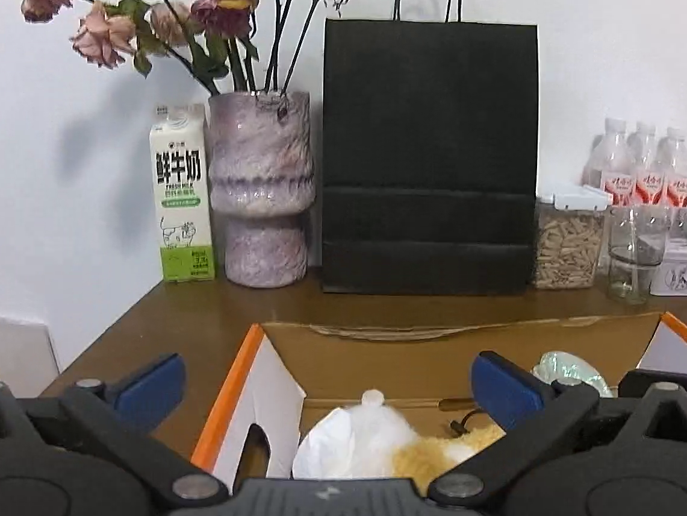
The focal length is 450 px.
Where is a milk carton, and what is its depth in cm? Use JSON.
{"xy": [181, 202], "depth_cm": 55.9}
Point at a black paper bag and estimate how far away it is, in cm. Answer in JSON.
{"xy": [430, 154], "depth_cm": 50.0}
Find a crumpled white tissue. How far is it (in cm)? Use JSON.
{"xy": [333, 444], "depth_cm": 20.6}
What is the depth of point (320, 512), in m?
0.05
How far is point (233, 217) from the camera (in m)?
0.53
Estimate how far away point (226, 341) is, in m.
0.43
